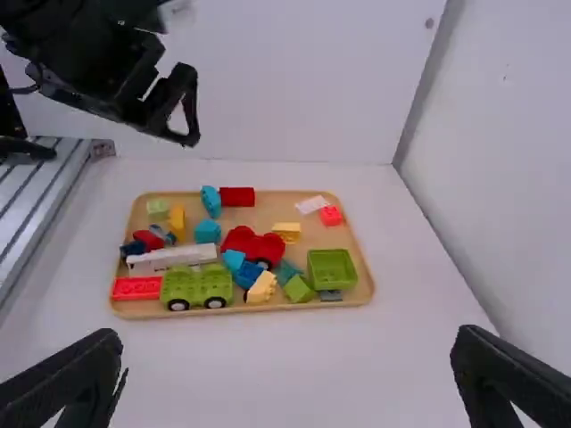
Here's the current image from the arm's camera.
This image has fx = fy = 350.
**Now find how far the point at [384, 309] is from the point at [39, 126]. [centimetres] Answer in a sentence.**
A straight line from the point at [39, 126] to the point at [384, 309] would be 72.1 cm long.

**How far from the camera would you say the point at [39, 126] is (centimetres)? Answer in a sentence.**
The z-distance from the camera to the point at [39, 126] is 67.7 cm.

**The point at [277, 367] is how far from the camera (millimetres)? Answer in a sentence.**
The point at [277, 367] has a depth from the camera of 430 mm.

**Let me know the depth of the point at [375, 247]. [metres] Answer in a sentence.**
In this image, the depth of the point at [375, 247] is roughly 0.616 m.

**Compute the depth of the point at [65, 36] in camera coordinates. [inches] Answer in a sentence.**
The point at [65, 36] has a depth from the camera of 8.9 in.

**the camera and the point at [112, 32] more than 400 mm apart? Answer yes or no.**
no

